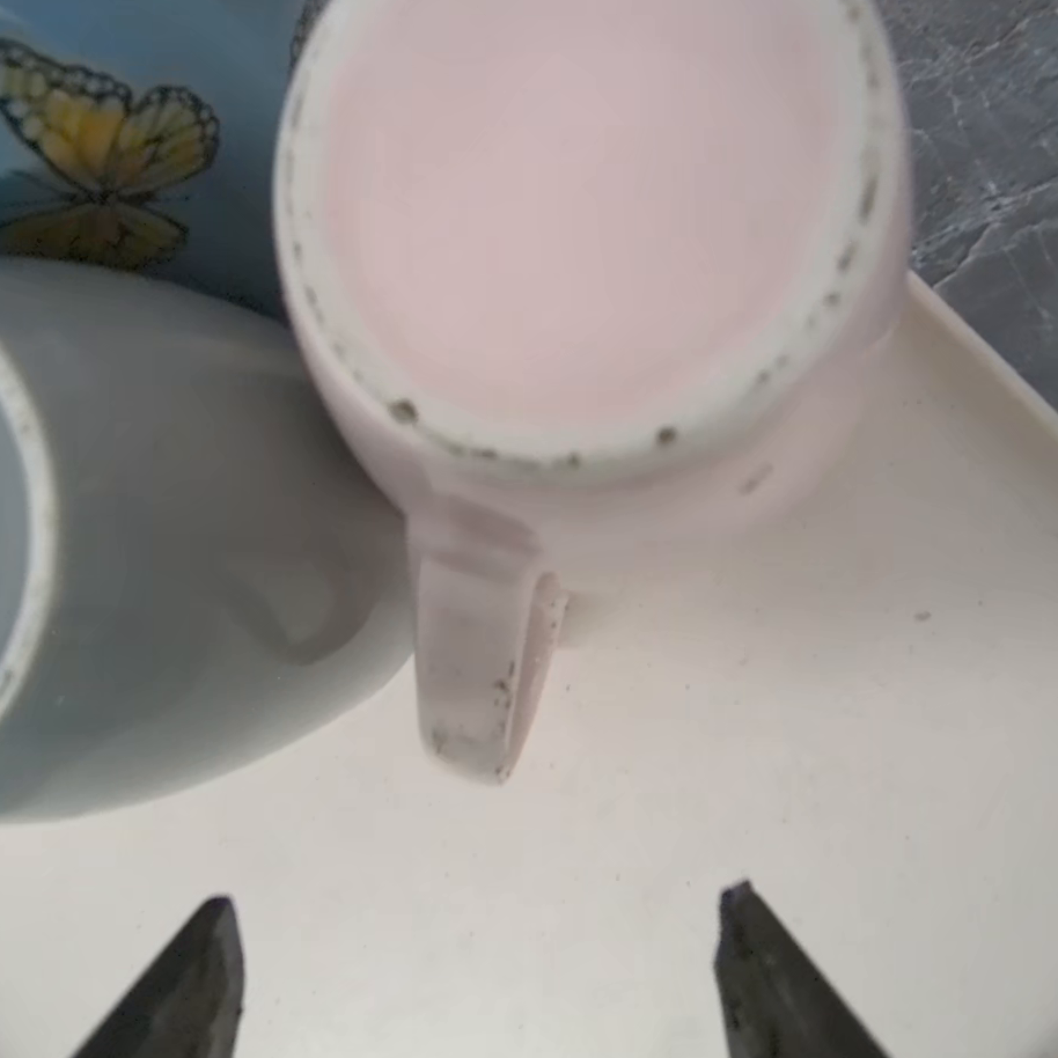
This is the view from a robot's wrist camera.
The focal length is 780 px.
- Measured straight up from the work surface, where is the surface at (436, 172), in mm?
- The surface at (436, 172) is 104 mm above the work surface.
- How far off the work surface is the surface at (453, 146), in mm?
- The surface at (453, 146) is 104 mm above the work surface.
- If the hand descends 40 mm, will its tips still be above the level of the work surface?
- Yes.
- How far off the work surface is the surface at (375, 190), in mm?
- Relative to the work surface, the height of the surface at (375, 190) is 104 mm.
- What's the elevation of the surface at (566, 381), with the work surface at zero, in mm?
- Measured up from the work surface, the surface at (566, 381) is at 105 mm.
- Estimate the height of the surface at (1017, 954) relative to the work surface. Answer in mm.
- Relative to the work surface, the height of the surface at (1017, 954) is 0 mm.
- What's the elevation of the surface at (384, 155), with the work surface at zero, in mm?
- The surface at (384, 155) is 104 mm above the work surface.
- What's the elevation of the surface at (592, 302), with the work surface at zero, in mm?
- Relative to the work surface, the height of the surface at (592, 302) is 104 mm.
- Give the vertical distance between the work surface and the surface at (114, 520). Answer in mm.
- The surface at (114, 520) is 99 mm above the work surface.
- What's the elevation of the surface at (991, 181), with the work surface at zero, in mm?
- Relative to the work surface, the height of the surface at (991, 181) is 0 mm.
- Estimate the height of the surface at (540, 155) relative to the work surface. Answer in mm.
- Measured up from the work surface, the surface at (540, 155) is at 104 mm.
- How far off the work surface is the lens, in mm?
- The camera is 170 mm above the work surface.
